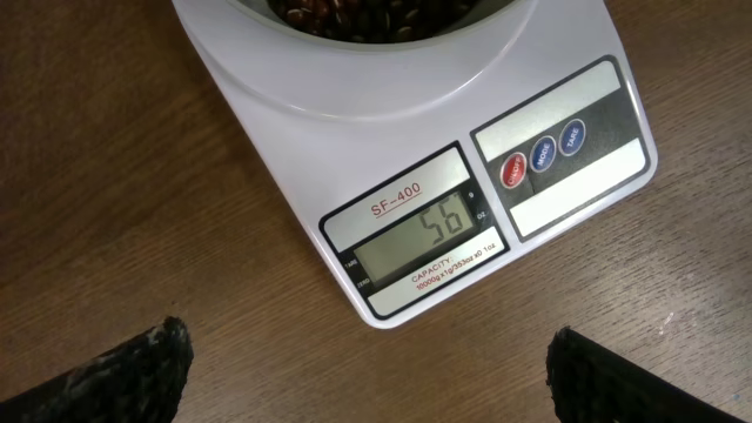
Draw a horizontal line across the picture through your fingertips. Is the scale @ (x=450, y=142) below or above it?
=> The scale @ (x=450, y=142) appears above the fingertips in the picture.
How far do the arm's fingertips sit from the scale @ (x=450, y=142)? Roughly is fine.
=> My estimate: 9cm.
